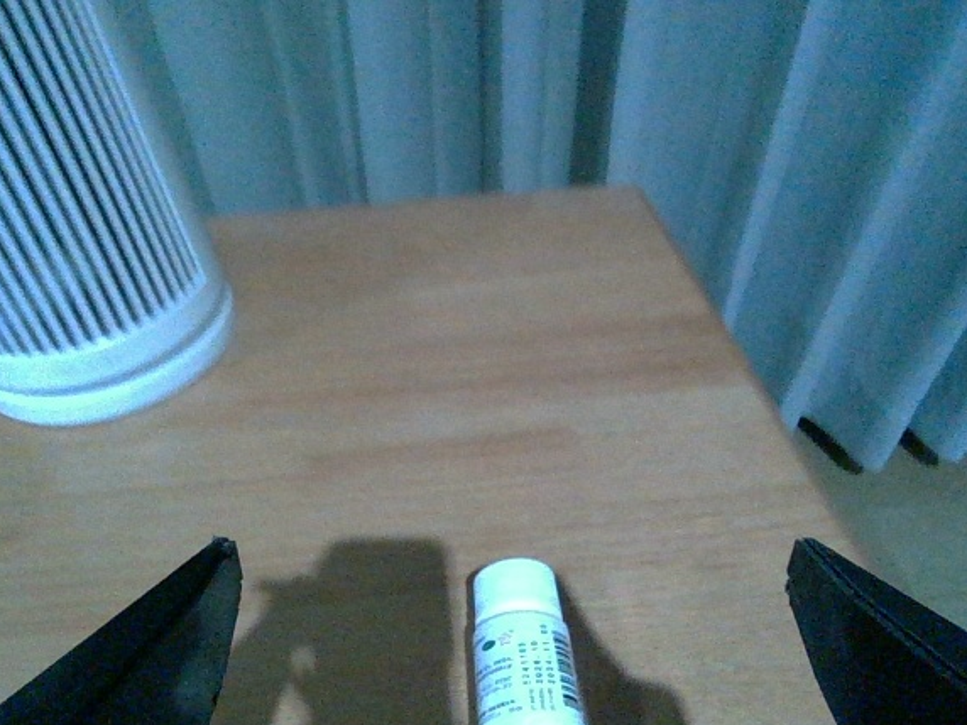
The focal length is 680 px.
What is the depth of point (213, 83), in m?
0.514
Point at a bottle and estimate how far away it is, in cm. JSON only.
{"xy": [523, 686], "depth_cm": 17.6}
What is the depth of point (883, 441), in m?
0.827
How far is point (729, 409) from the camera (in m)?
0.285
